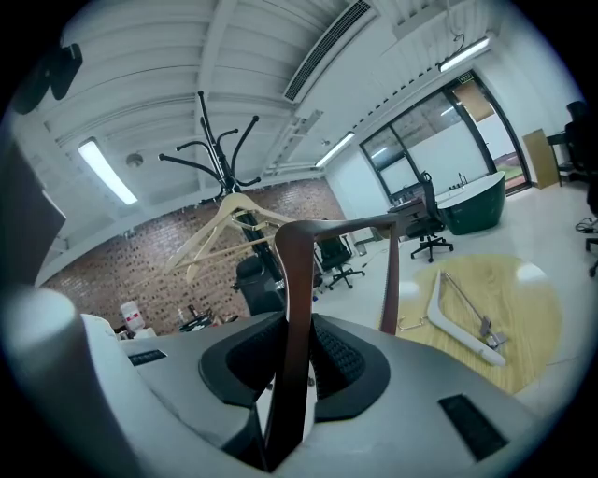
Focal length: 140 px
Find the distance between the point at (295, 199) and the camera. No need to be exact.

~6.1 m.

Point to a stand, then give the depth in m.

(215, 144), 0.8 m

